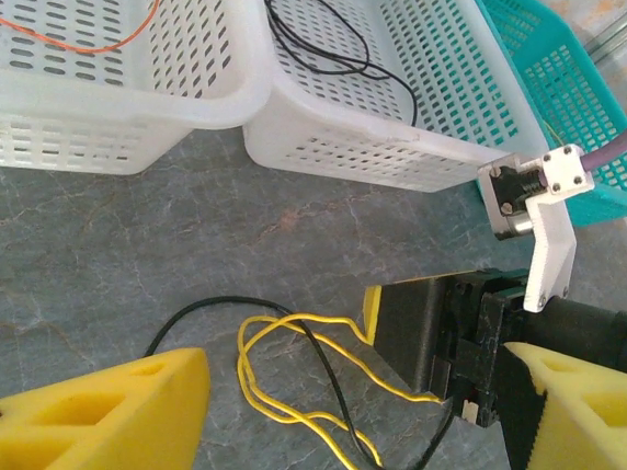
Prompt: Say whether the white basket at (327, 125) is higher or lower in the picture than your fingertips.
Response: Higher

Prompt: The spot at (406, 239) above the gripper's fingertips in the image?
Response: Yes

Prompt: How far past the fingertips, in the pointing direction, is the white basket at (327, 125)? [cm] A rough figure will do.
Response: About 17 centimetres

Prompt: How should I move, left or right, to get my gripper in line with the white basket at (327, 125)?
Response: Left

